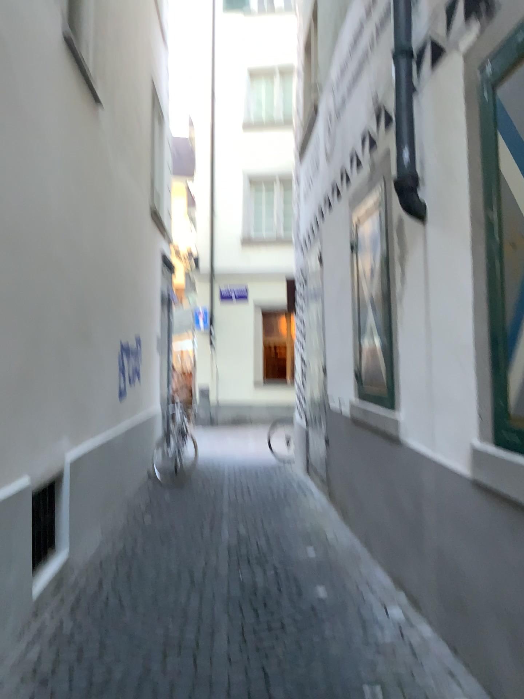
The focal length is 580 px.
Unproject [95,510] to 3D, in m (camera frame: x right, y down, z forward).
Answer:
(-1.26, 1.29, 4.43)

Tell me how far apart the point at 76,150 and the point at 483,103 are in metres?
2.89

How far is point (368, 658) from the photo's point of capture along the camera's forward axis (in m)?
2.71

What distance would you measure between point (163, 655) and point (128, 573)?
3.80 ft

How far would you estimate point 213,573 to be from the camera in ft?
12.9

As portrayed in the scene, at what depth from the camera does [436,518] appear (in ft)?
9.47

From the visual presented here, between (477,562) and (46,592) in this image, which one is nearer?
(477,562)

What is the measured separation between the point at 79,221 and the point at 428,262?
8.15 ft

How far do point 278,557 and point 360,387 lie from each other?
4.60 ft

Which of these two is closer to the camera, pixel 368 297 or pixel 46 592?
pixel 46 592

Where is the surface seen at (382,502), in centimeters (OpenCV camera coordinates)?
(81, 107, 388)

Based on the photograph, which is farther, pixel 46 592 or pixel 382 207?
pixel 382 207

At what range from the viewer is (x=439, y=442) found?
290 cm

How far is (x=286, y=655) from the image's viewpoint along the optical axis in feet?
9.11

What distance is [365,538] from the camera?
14.2 ft

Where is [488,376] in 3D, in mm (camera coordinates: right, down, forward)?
(923, 141, 2354)

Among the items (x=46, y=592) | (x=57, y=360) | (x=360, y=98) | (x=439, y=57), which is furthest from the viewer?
(x=360, y=98)

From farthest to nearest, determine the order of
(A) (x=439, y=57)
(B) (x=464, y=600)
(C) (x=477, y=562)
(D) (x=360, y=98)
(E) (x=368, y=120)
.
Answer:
1. (D) (x=360, y=98)
2. (E) (x=368, y=120)
3. (A) (x=439, y=57)
4. (B) (x=464, y=600)
5. (C) (x=477, y=562)

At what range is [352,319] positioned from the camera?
4.73 metres

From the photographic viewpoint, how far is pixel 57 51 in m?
3.68

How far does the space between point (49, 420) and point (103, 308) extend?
174 centimetres

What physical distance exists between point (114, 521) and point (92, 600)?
1.62 metres

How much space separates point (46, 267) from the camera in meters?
3.33
